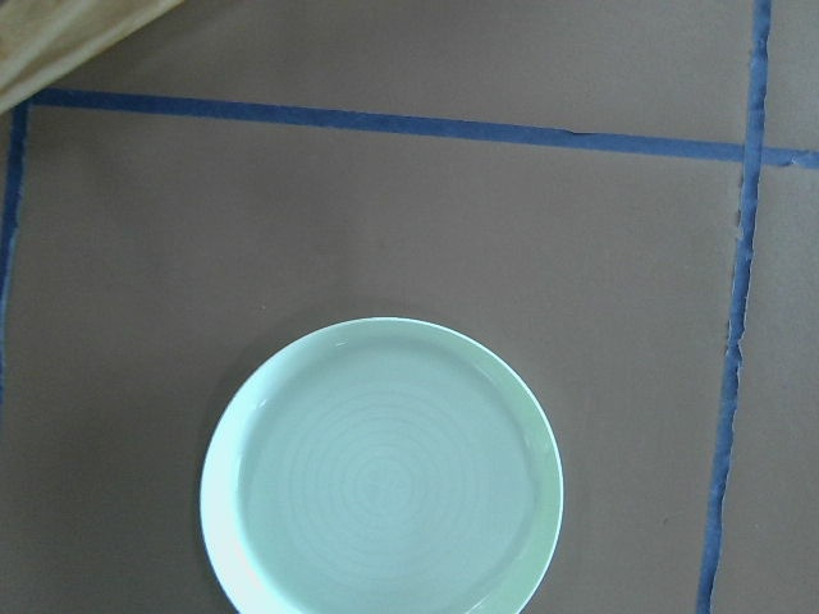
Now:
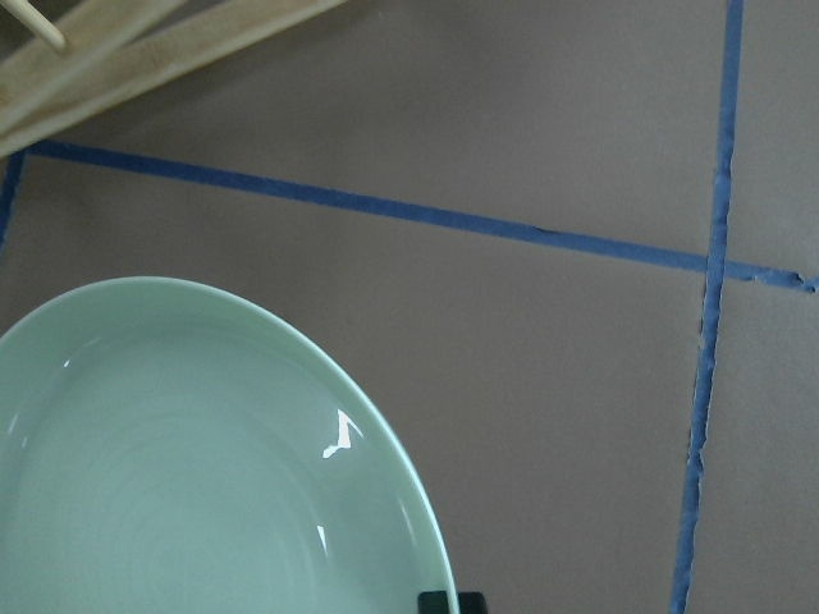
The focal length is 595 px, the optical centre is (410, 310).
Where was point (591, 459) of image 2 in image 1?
[633, 360]
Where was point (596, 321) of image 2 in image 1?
[632, 223]
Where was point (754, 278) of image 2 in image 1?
[792, 162]
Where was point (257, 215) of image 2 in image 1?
[277, 146]
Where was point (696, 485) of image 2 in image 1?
[735, 374]
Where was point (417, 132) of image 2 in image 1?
[433, 38]
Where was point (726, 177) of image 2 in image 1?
[762, 58]
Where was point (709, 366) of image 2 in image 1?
[747, 257]
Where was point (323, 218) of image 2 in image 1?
[344, 142]
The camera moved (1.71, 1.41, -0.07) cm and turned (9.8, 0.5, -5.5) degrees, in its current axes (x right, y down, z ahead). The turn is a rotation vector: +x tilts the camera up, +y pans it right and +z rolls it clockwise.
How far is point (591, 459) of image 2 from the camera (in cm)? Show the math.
Match in image 1: (633, 360)
Lens distortion: small
With the camera's turn undone = (633, 360) rotated by (-9.8, -0.5, 5.5) degrees = (623, 486)
Parallax in x = 623 − 591 = 32 px
Pixels from centre = 623 − 410 = 213 px
Depth = (focal length × move right − pixels from centre × move ahead) / parallax = (595 × 1.71 − 213 × (-0.07)) / 32 = (1017.45 − (-14.91)) / 32 = 1032.36 / 32 = 32.3 cm
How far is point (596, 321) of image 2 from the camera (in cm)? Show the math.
Match in image 1: (632, 223)
Lens distortion: small
With the camera's turn undone = (632, 223) rotated by (-9.8, -0.5, 5.5) degrees = (627, 346)
Parallax in x = 627 − 596 = 31 px
Pixels from centre = 627 − 410 = 217 px
Depth = (focal length × move right − pixels from centre × move ahead) / parallax = (595 × 1.71 − 217 × (-0.07)) / 31 = (1017.45 − (-15.19)) / 31 = 1032.64 / 31 = 33.3 cm
